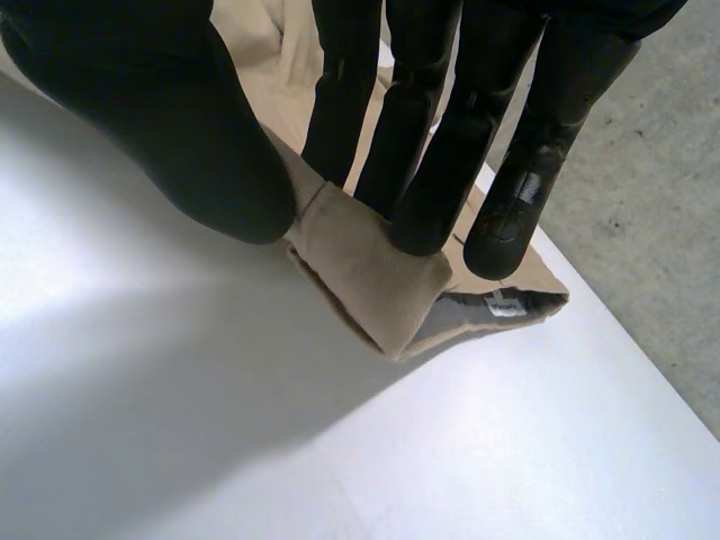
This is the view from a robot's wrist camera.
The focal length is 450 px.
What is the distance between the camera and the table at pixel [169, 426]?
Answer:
159 mm
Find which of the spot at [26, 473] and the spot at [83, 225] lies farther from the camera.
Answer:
the spot at [83, 225]
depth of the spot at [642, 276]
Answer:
577 mm
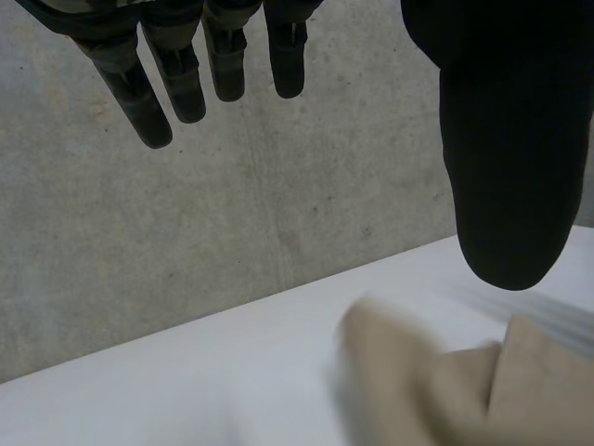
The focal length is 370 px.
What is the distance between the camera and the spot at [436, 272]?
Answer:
710 mm
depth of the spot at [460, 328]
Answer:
520 mm
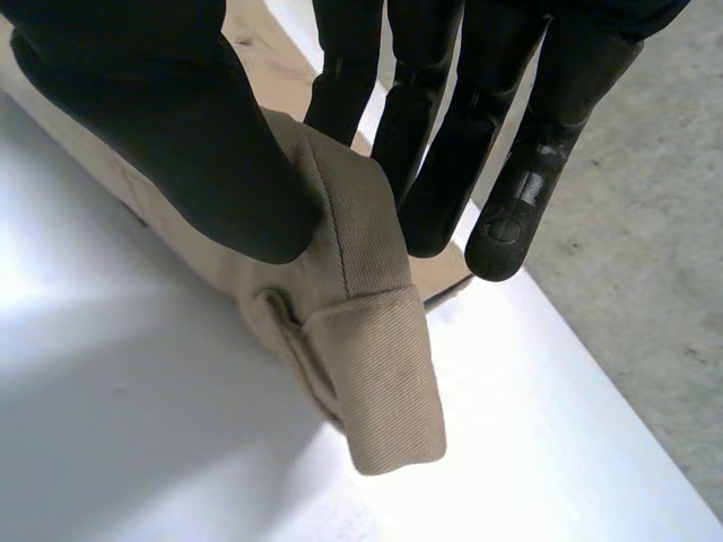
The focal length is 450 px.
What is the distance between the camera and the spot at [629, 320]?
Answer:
623 mm
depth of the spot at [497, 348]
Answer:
429 mm
